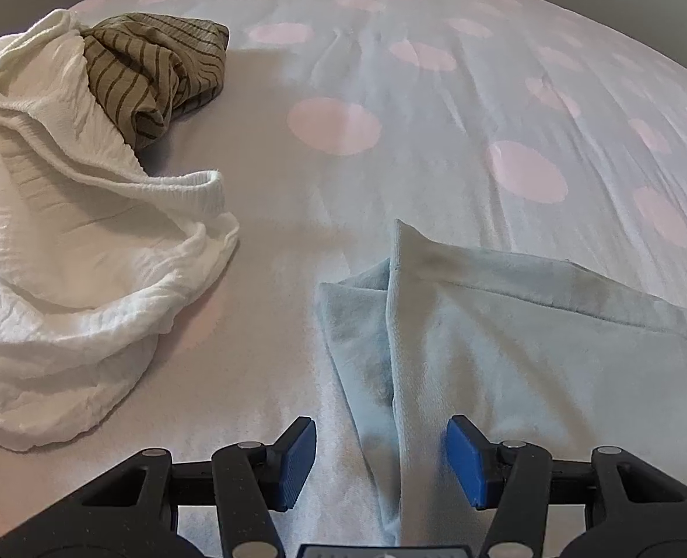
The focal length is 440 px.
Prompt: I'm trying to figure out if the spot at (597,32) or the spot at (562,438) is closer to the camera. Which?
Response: The spot at (562,438) is the nearer one.

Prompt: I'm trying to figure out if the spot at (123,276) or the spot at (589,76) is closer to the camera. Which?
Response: The spot at (123,276) is the nearer one.

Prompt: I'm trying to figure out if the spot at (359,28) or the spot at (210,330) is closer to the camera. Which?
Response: The spot at (210,330) is the nearer one.

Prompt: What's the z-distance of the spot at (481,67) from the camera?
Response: The camera is 17 inches from the spot at (481,67).

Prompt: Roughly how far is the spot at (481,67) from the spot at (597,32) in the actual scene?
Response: approx 25 inches

